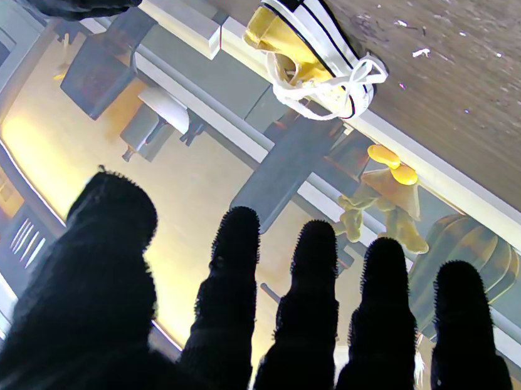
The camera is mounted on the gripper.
- I'd like to know the width of the shoe at <317, 69>. Measure in m. Answer in a sentence.
- In reality, the shoe at <317, 69> is 0.092m wide.
- i need the depth for the white shoelace at <289, 92>
Measure in m. Answer in a sentence.
- Measured from the camera, the white shoelace at <289, 92> is 0.368m away.
